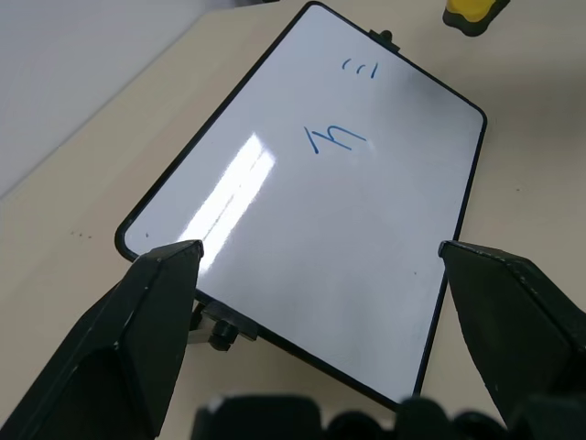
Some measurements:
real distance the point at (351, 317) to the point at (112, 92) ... 51.9 cm
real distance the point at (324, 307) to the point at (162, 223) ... 9.7 cm
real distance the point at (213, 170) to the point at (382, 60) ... 17.5 cm
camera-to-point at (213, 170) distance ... 20.4 cm
